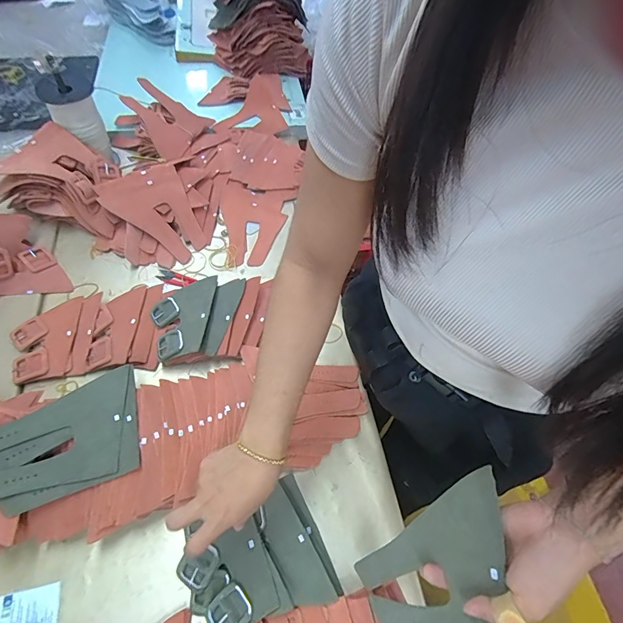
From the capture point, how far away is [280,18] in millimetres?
936

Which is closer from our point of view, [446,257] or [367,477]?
[446,257]

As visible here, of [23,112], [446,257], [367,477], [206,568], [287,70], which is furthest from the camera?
[287,70]

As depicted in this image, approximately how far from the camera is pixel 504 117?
18.3 cm

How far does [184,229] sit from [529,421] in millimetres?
656

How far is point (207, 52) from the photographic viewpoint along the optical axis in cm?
106.8

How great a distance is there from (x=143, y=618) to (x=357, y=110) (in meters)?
0.573

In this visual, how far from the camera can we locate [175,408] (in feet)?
1.740

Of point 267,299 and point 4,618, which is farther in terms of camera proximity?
point 267,299

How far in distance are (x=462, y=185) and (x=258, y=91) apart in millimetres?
932

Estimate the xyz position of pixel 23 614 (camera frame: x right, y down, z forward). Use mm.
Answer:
(-334, 351, 440)

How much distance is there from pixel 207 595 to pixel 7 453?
0.292 meters

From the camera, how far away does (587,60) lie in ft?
0.518

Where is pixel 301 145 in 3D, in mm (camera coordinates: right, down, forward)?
(-24, -413, 945)

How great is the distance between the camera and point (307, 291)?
1.292 ft

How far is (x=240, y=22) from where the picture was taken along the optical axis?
0.924 metres

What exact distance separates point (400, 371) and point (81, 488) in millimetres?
413

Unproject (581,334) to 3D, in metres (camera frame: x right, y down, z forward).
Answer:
(0.154, 0.013, 0.216)

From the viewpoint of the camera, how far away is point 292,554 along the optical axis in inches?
18.38

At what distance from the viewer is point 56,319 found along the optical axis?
0.627 metres

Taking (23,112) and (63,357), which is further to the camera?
(23,112)

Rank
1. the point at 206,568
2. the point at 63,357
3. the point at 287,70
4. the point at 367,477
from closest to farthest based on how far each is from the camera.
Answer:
the point at 206,568
the point at 367,477
the point at 63,357
the point at 287,70

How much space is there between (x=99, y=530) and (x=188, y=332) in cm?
28.0
